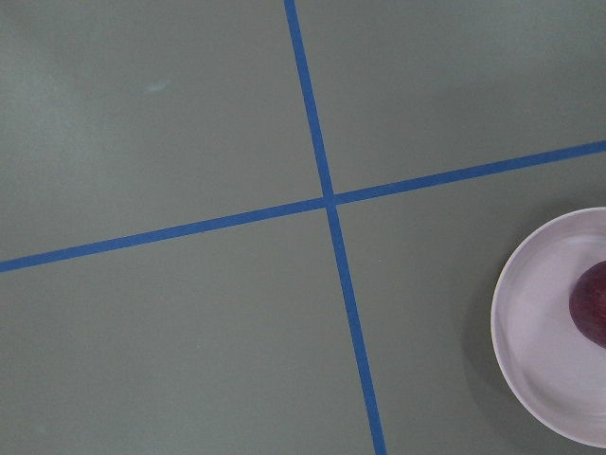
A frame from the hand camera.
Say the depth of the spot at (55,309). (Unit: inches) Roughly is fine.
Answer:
It's about 16 in away.
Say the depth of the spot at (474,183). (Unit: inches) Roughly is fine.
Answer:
It's about 16 in away.
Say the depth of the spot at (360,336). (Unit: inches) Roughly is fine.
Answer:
It's about 16 in away.
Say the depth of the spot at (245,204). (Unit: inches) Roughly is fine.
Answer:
It's about 16 in away.
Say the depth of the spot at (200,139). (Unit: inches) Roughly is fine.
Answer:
It's about 17 in away.
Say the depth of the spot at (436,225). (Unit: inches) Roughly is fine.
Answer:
It's about 16 in away.
